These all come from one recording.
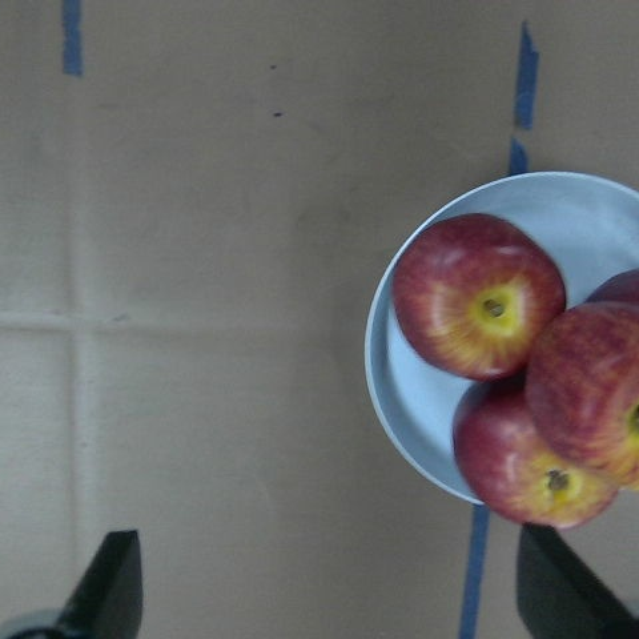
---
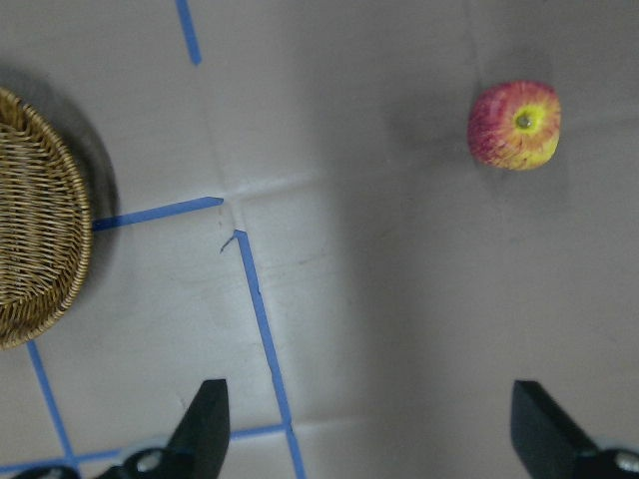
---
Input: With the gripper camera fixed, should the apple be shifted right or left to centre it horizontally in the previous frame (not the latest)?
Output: Left.
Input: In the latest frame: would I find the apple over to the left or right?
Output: Right.
